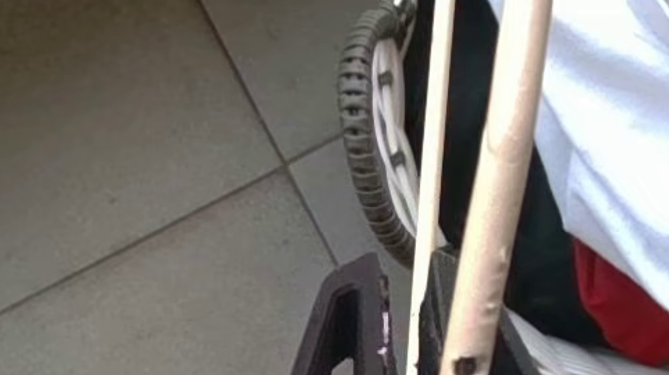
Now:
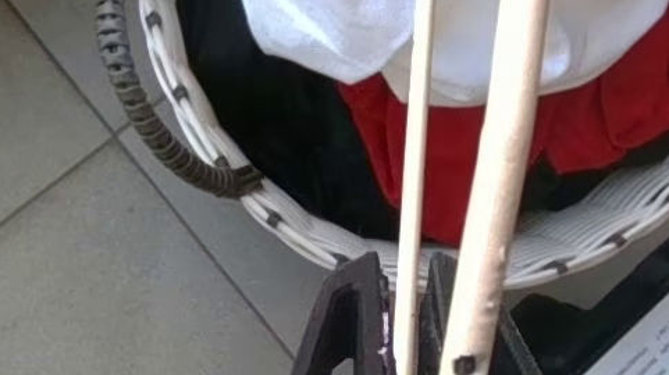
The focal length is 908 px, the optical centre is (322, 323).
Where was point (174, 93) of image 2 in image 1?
[391, 158]
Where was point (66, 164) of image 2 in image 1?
[231, 185]
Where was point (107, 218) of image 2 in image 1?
[261, 247]
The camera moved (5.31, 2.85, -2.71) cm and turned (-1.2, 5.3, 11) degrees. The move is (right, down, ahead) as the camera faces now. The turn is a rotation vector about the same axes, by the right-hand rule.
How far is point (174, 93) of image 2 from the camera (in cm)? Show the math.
Match in image 1: (391, 158)
Lens distortion: small
Without the rotation = (391, 158) rotated by (1.2, -5.3, -11) degrees = (273, 136)
Disparity in x = 273 - 174 = 99 px
Pixels from centre = 273 - 322 = -49 px
Depth = (focal length * move right - pixels from centre * move ahead) / disparity = (908 * 5.31 - (-49) * (-2.71)) / 99 = (4821.48 - 132.79) / 99 = 4688.69 / 99 = 47.4 cm
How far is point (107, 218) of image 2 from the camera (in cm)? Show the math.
Match in image 1: (261, 247)
Lens distortion: small
Without the rotation = (261, 247) rotated by (1.2, -5.3, -11) degrees = (161, 248)
Disparity in x = 161 - 107 = 54 px
Pixels from centre = 161 - 322 = -161 px
Depth = (focal length * move right - pixels from centre * move ahead) / disparity = (908 * 5.31 - (-161) * (-2.71)) / 54 = (4821.48 - 436.31) / 54 = 4385.17 / 54 = 81.2 cm
